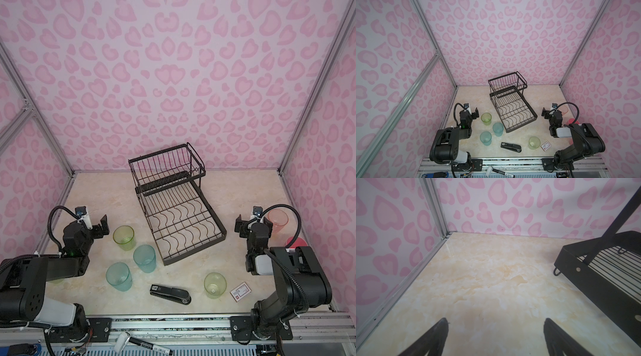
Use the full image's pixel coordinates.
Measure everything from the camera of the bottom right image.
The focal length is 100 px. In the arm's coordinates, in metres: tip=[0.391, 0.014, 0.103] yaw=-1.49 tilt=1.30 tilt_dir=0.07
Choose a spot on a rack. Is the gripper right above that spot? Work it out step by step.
Rack: at (596, 279)
Where the gripper would land: (493, 347)
Error right in the image ≈ 0.185 m
Error up in the image ≈ 0.081 m
Image right, in the arm's axes = (cos(yaw), sin(yaw)) = (cos(-1.49), sin(-1.49)) = (0.081, -0.997)
Image up, in the arm's axes = (-sin(yaw), cos(yaw)) = (0.997, 0.081)
Move = error right · image right + error up · image up = 0.185 · (0.081, -0.997) + 0.081 · (0.997, 0.081) = (0.096, -0.178) m
Target = tip + move = (0.391, 0.014) + (0.096, -0.178) = (0.487, -0.164) m
Length of the move = √(0.096² + (-0.178)²) = 0.202 m
Lined up (within 0.02 m)? 0.202 ≥ 0.02, so no
